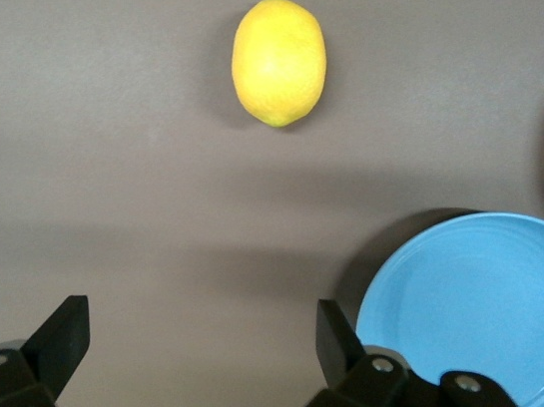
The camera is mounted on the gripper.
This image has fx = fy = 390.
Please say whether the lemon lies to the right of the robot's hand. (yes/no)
yes

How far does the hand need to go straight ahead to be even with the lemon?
The approach depth from the fingertips to the lemon is about 7.8 centimetres.

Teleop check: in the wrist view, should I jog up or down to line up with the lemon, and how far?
Aligning the fingers with the lemon, as seen in the wrist camera, takes a vertical move of 12.4 centimetres up.

